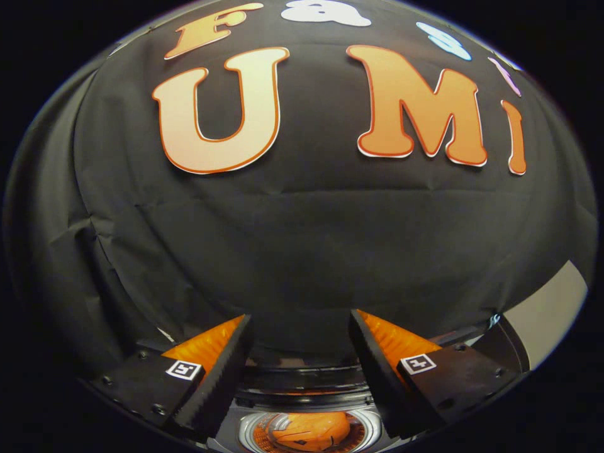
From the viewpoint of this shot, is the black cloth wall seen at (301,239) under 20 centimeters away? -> Nope.
